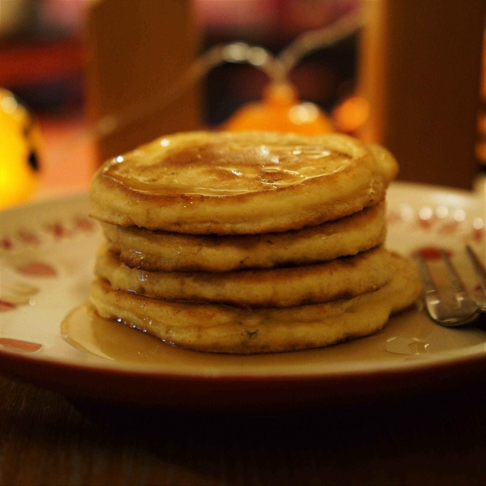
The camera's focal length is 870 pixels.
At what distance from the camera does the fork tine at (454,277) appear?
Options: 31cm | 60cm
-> 31cm
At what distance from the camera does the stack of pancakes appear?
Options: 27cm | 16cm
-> 27cm
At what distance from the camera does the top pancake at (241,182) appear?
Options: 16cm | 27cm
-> 27cm
